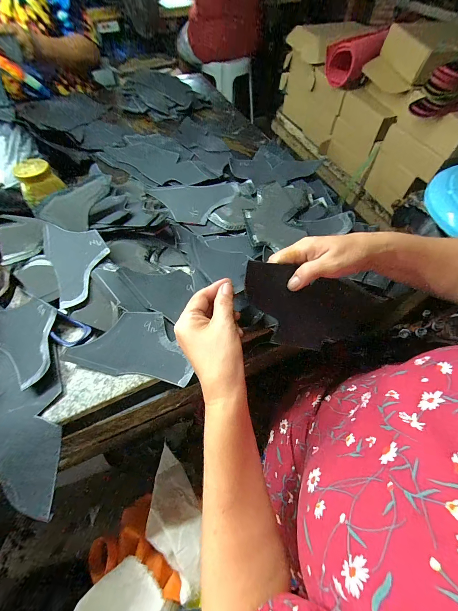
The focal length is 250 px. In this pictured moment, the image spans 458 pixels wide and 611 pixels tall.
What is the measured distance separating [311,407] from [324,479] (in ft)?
0.485

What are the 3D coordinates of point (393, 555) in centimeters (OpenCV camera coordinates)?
(9.4, 14.3, 14.3)

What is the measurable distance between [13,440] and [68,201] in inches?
14.05

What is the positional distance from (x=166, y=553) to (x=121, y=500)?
0.123 m

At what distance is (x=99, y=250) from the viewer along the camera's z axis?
362mm

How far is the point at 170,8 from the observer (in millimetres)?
1666

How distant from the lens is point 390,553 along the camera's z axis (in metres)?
0.145

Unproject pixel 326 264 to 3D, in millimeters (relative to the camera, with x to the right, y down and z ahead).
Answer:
(104, -43, 268)

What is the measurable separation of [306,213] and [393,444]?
1.158 ft

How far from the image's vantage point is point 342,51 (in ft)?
2.610

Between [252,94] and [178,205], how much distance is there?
1.629m

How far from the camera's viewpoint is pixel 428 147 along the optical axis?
2.287 feet

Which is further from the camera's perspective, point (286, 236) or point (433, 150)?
point (433, 150)

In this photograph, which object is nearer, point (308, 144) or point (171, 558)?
point (171, 558)

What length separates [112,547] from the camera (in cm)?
40.2

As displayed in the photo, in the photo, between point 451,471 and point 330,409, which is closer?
point 451,471

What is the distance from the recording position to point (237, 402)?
9.03 inches

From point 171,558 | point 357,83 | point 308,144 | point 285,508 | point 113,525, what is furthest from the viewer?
point 308,144

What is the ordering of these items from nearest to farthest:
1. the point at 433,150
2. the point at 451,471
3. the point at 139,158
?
1. the point at 451,471
2. the point at 139,158
3. the point at 433,150

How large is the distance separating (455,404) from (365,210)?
920 millimetres

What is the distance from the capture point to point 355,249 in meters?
0.273

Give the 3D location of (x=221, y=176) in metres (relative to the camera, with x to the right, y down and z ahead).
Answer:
(-0.015, -0.272, 0.528)

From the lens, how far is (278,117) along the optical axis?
124.2cm
